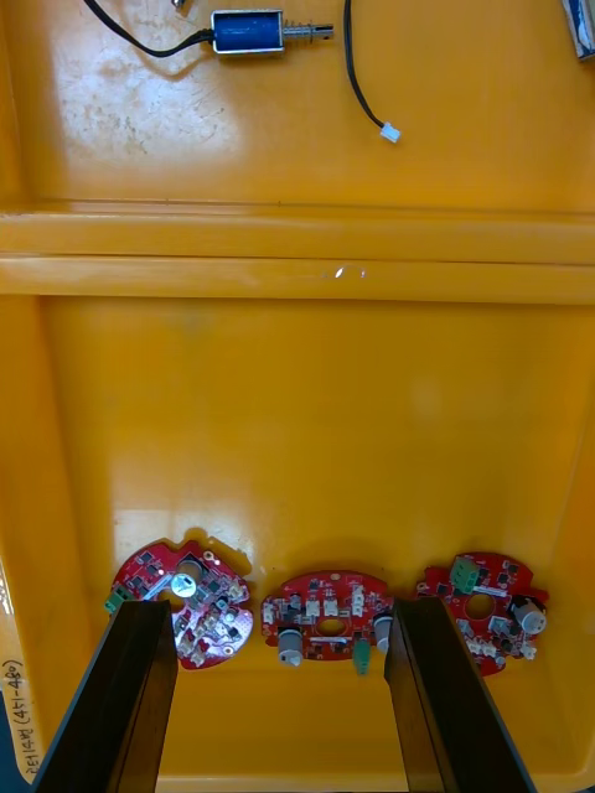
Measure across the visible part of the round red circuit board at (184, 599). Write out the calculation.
Physical span ≈ 9.0 cm
Opposite edges: (131, 559), (243, 644)
Span in pixels = √((243 - 131)² + (644 - 559)²) = 141 px
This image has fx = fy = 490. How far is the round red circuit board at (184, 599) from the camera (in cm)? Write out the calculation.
Distance = focal length · physical span / span in pixels = 490 · 9.0 / 141 = 31.3 cm
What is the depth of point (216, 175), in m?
0.232
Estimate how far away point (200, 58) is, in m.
0.216
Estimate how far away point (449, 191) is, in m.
0.236
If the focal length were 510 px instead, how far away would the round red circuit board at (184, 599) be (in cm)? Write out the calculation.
Distance = focal length · physical span / span in pixels = 510 · 9.0 / 141 = 32.6 cm
